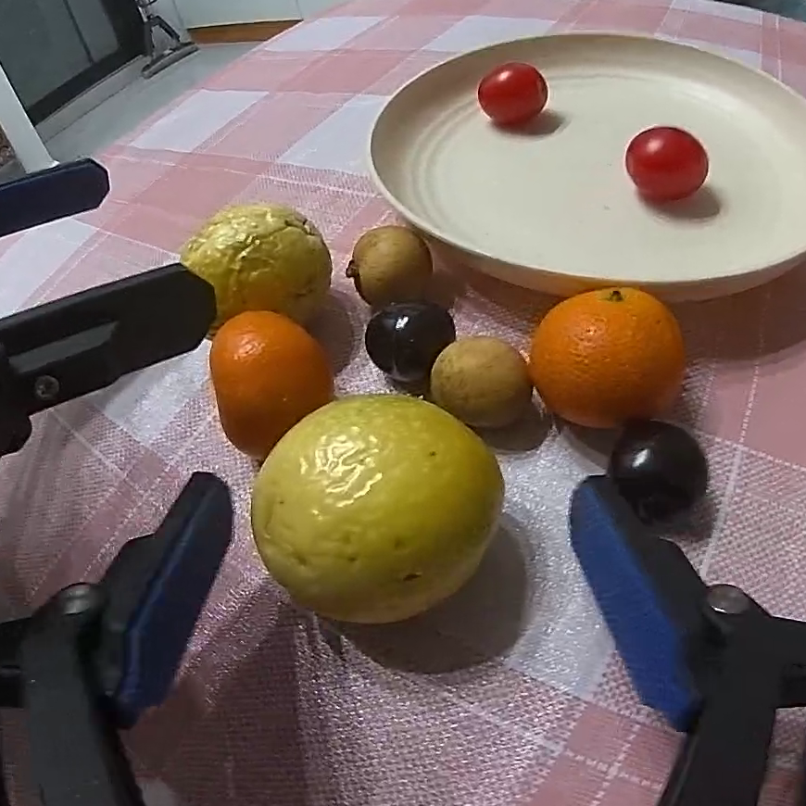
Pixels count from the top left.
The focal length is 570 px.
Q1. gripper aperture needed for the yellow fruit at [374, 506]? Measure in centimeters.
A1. 4.5 centimeters, roughly.

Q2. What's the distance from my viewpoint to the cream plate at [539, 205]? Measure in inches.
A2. About 8.1 inches.

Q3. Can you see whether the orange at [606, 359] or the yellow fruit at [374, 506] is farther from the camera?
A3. Farther: the orange

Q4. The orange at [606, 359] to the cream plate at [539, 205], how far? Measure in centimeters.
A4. About 10.0 centimeters, straight-line.

